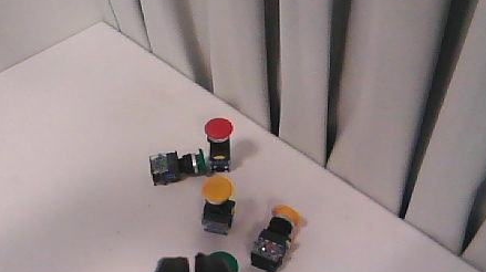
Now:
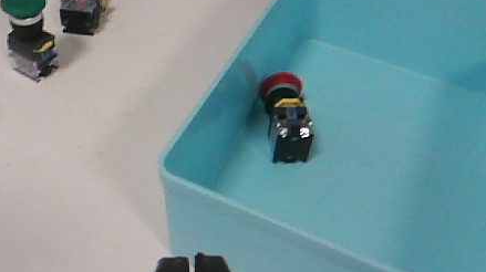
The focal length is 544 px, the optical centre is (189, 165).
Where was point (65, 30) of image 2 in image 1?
[252, 263]
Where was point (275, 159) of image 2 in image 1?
out of view
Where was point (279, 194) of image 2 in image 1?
out of view
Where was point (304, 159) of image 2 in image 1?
out of view
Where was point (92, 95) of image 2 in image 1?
out of view
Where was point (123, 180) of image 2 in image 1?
out of view
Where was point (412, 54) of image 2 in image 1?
out of view
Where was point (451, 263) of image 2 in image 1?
out of view
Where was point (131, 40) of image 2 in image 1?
out of view
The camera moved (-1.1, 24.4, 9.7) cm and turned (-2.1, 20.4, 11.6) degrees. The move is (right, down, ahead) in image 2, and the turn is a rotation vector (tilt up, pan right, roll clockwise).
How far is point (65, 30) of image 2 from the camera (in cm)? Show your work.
Match in image 1: (252, 263)
Lens distortion: small
Corrected for the turn = (252, 263) rotated by (2.1, -20.4, -11.6) degrees = (74, 249)
Parallax in y = 249 - 30 = 219 px
Pixels from centre = 249 - 165 = 84 px
Depth = (focal length * move down - pixels from centre * move ahead) / parallax = (544 * 24.4 - 84 * 9.7) / 219 = (13273.6 - 814.8) / 219 = 12458.8 / 219 = 56.9 cm
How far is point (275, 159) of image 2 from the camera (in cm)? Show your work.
Match in image 1: out of view, so can't triangulate
Estimated depth: about 47.0 cm
